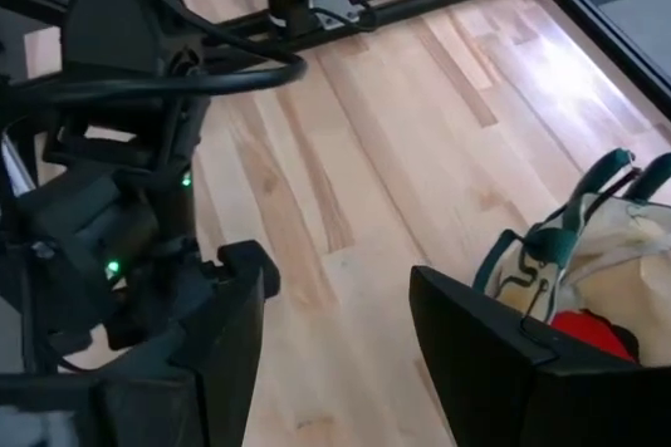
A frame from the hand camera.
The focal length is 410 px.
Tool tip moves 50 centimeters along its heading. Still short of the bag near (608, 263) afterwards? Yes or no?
No.

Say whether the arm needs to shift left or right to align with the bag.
Right.

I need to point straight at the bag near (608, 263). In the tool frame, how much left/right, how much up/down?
Right by 24.9 centimeters, down by 10.3 centimeters.

